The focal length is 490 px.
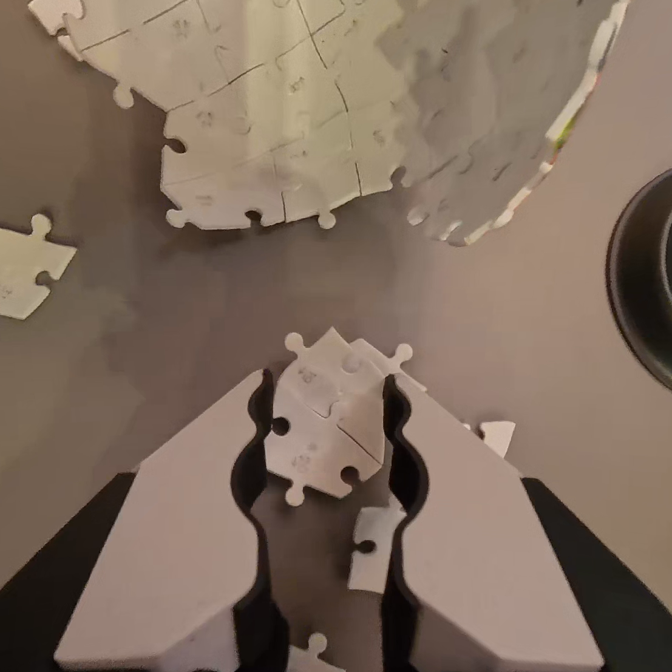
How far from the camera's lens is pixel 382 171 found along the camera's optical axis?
17.2cm

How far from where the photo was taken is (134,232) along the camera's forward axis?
0.17 meters

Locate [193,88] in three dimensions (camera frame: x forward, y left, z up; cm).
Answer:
(16.9, 4.5, 7.4)

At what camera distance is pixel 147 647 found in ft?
0.19

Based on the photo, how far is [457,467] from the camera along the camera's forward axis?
0.09 m

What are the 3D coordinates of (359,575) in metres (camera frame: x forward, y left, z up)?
(0.139, -0.007, -0.075)

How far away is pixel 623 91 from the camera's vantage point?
0.650ft

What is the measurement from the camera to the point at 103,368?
0.15 metres

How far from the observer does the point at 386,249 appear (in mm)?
173

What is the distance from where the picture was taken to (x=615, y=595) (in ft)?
0.22

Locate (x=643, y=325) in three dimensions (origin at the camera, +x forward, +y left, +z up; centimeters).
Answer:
(16.7, -10.2, 0.1)

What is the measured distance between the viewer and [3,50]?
0.596ft
